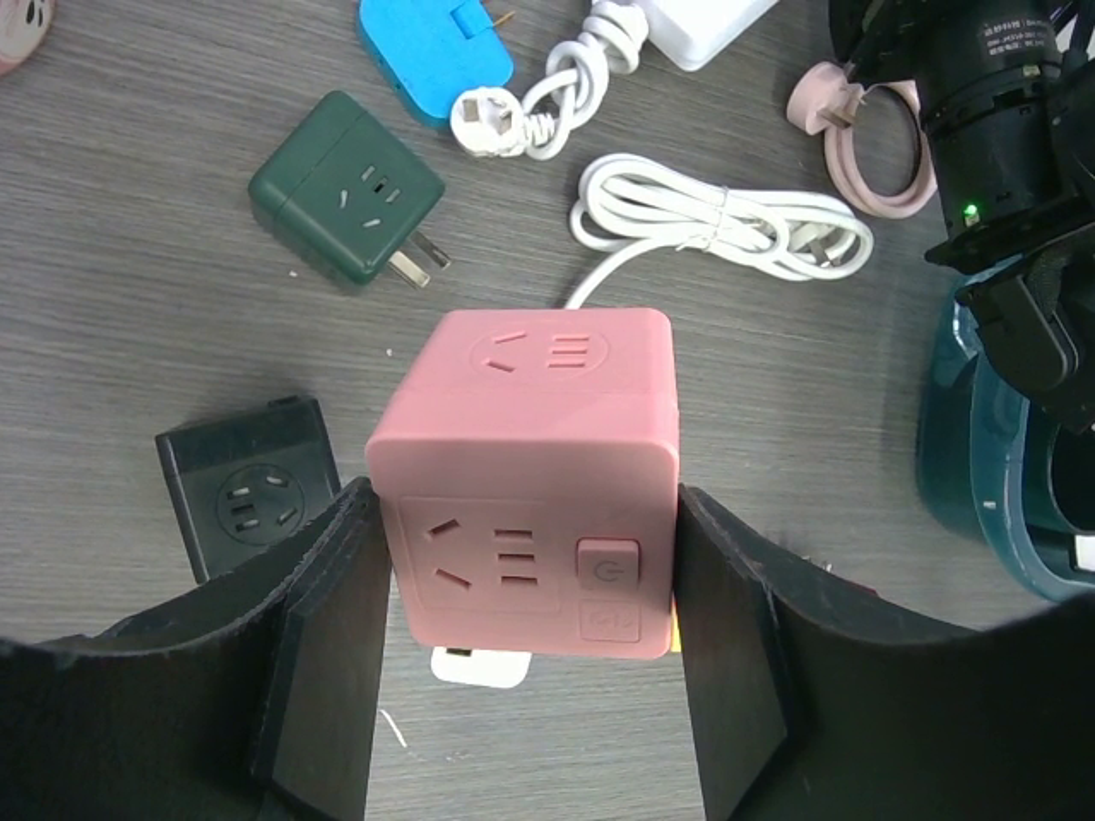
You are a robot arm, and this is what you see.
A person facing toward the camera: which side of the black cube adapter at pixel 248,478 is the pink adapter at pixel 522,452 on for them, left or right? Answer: left
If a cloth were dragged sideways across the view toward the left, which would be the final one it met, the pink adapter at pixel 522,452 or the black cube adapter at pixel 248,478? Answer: the black cube adapter
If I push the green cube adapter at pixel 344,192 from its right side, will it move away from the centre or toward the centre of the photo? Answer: away from the centre
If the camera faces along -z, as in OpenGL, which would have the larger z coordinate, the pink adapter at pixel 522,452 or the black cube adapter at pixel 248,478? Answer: the pink adapter
